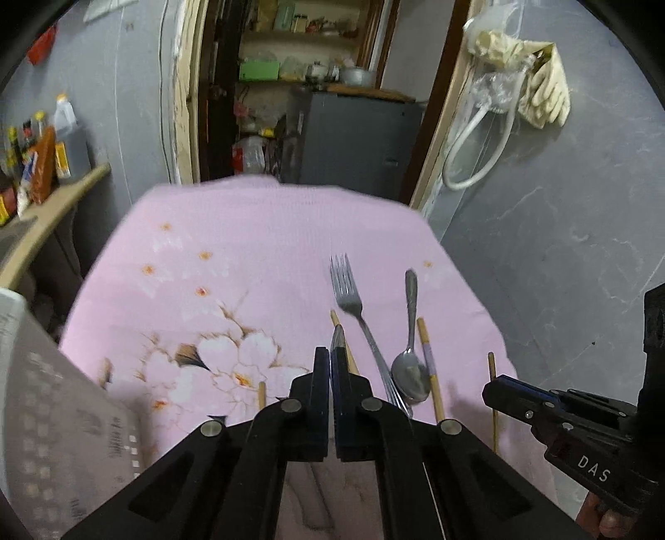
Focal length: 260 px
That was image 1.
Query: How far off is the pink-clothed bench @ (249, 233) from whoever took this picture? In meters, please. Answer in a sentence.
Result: Seen from the camera, the pink-clothed bench @ (249, 233) lies at a depth of 0.281 m.
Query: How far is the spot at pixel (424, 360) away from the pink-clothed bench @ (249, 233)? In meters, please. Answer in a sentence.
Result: The Euclidean distance from the spot at pixel (424, 360) to the pink-clothed bench @ (249, 233) measures 0.230 m.
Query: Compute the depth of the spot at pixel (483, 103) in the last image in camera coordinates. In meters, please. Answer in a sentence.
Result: Measured from the camera, the spot at pixel (483, 103) in the last image is 0.396 m away.
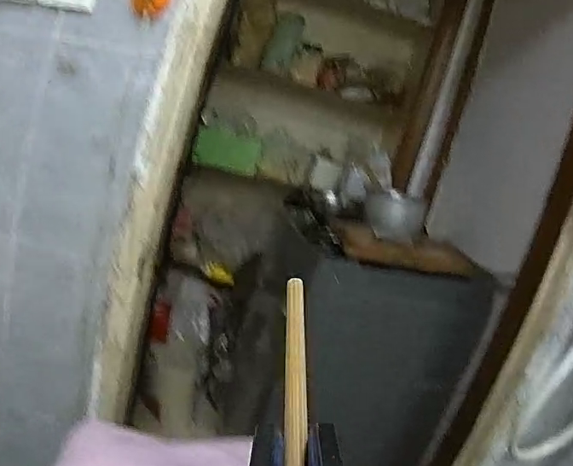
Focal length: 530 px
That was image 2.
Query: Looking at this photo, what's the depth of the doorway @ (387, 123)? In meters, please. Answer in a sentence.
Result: From the lens, the doorway @ (387, 123) is about 2.086 m away.
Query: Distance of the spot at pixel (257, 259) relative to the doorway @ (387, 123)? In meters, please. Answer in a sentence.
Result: The direct distance between the doorway @ (387, 123) and the spot at pixel (257, 259) works out to 0.824 m.
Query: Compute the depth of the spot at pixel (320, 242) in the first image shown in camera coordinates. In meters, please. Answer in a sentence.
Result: In camera coordinates, the spot at pixel (320, 242) in the first image shown has a depth of 0.296 m.
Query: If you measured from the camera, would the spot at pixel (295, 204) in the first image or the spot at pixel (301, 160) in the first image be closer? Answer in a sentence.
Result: Between the spot at pixel (295, 204) in the first image and the spot at pixel (301, 160) in the first image, the one that comes first in depth is the spot at pixel (295, 204) in the first image.
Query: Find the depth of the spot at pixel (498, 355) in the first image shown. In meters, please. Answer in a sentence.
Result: Looking through the camera, the spot at pixel (498, 355) in the first image shown is about 0.231 m away.
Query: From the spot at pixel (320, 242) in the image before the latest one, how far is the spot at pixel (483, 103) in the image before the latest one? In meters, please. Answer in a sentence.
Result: distance from the spot at pixel (320, 242) in the image before the latest one to the spot at pixel (483, 103) in the image before the latest one is roughly 0.545 m
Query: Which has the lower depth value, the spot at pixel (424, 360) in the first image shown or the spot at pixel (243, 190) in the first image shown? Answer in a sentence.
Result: Of the spot at pixel (243, 190) in the first image shown and the spot at pixel (424, 360) in the first image shown, the one nearer the lens is the spot at pixel (424, 360) in the first image shown.
